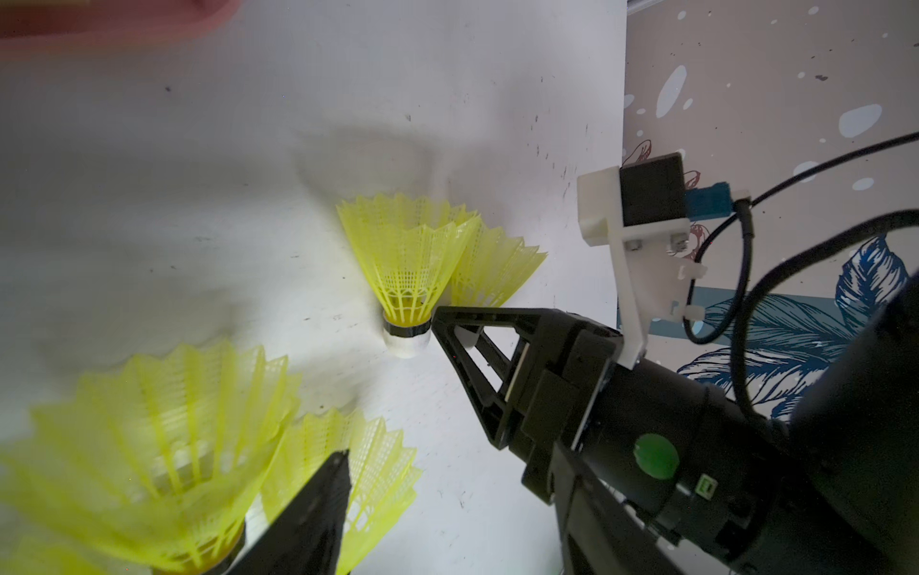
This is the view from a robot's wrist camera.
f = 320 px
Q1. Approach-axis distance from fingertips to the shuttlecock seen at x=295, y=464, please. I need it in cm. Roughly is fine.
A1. 3 centimeters

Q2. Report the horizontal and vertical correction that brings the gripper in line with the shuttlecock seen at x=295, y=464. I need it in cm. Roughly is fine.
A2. 7 centimeters to the left and 5 centimeters down

